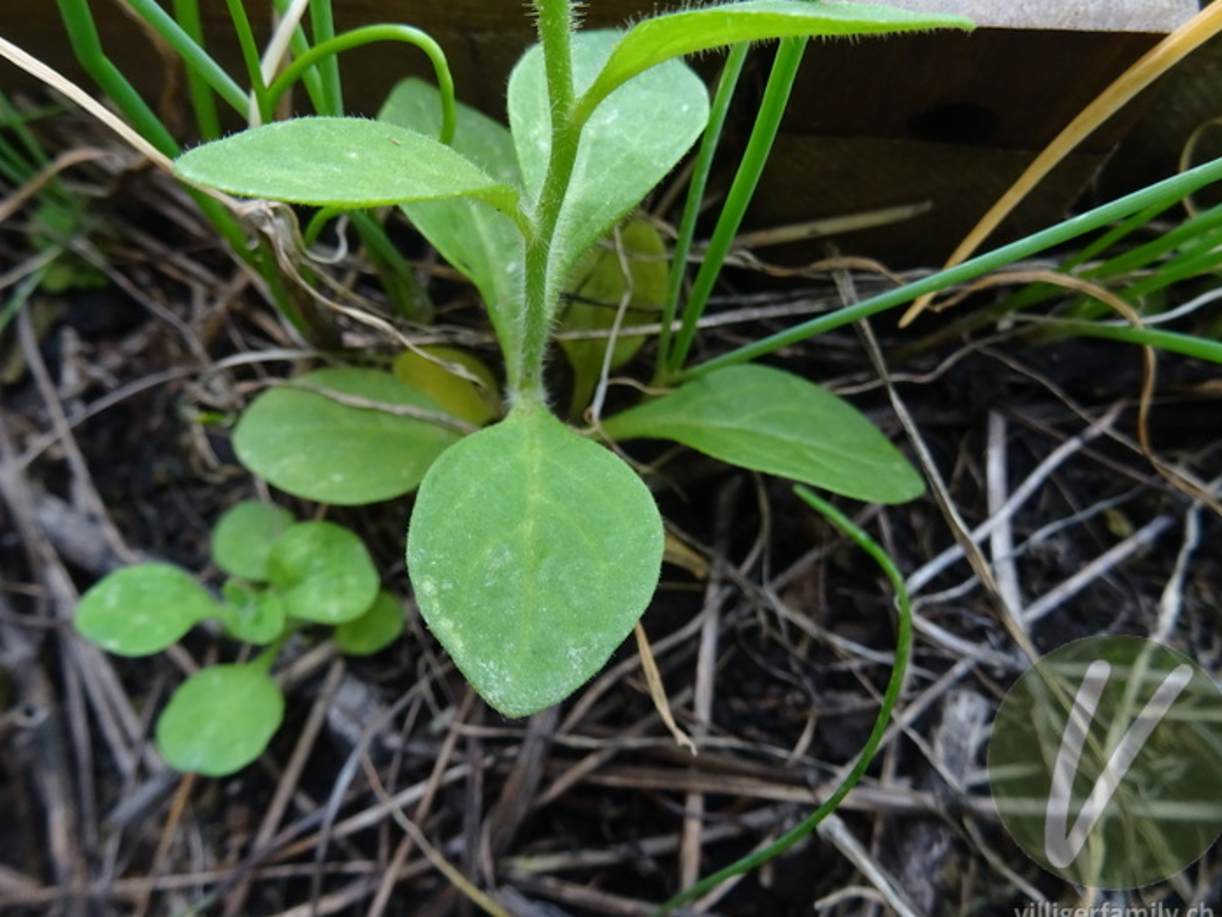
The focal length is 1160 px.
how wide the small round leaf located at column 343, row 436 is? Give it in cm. 2.6 centimeters
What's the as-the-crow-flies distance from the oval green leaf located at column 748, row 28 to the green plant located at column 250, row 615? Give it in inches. 5.8 inches
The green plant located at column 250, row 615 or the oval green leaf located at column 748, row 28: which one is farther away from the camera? the green plant
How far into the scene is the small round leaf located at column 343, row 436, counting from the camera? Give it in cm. 22.0 centimeters
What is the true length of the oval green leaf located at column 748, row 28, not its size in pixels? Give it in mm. 48 millimeters
